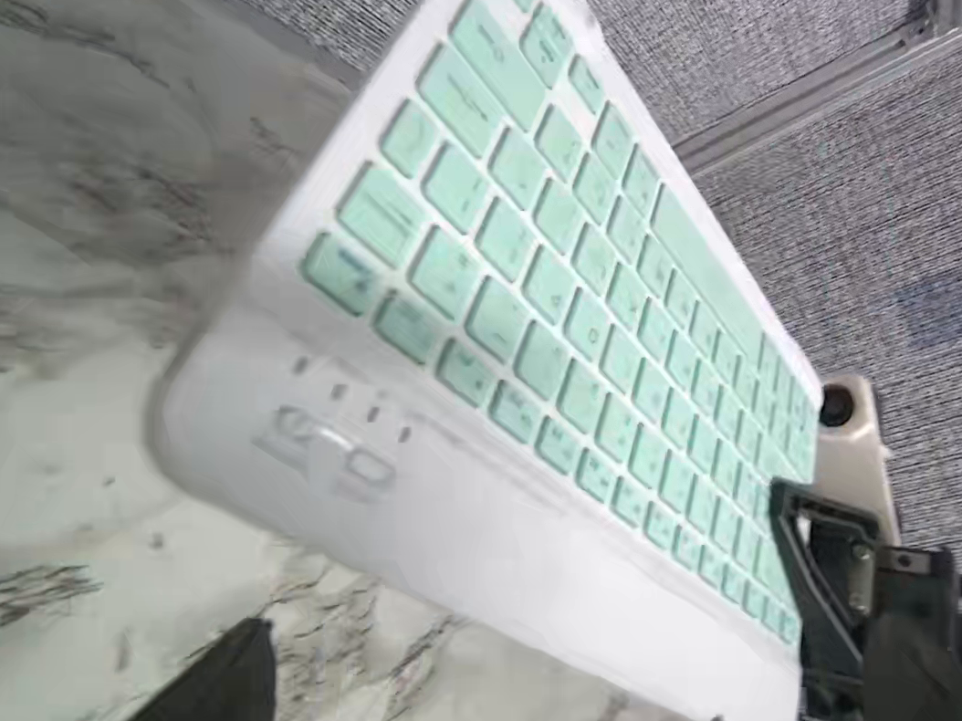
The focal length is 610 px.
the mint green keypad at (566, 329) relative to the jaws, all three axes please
Should be 0.1 cm to the right, 1.0 cm up and 7.5 cm forward.
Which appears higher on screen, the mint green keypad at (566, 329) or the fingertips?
The mint green keypad at (566, 329) is higher in the photo.
